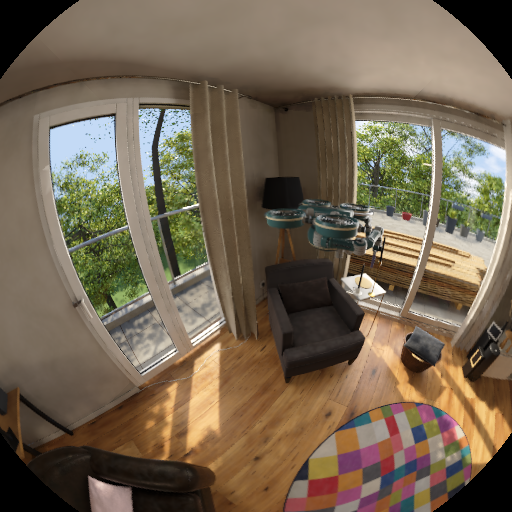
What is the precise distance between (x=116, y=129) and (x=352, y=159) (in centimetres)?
195.1

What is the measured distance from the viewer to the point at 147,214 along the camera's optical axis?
3.639 feet

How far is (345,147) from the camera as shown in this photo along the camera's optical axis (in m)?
1.48

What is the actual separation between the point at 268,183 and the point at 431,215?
165.7cm

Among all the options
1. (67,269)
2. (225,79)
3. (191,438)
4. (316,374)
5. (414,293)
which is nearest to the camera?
(67,269)

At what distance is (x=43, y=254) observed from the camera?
0.58 m

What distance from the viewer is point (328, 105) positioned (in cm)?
136.1

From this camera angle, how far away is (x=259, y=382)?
1.40 meters

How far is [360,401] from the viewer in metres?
1.05

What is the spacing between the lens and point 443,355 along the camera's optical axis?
3.615ft

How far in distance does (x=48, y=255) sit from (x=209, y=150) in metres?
1.31

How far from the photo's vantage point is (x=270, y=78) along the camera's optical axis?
1058 millimetres

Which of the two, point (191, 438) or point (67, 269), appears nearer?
point (67, 269)

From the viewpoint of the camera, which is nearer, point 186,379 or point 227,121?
point 227,121

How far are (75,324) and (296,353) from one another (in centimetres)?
160.1

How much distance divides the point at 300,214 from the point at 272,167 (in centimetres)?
127.4

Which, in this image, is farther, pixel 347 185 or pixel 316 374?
pixel 347 185

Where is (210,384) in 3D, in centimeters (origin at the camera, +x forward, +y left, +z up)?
(138.0, 41.0, -115.7)

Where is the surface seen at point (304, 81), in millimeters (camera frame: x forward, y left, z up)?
(1082, -419, 1508)

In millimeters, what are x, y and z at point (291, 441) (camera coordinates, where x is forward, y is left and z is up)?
(866, -258, -1347)

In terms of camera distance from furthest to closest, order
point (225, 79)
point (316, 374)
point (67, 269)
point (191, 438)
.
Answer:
point (316, 374) → point (225, 79) → point (191, 438) → point (67, 269)

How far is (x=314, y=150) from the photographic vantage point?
1764 millimetres

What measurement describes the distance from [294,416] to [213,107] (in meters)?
2.52
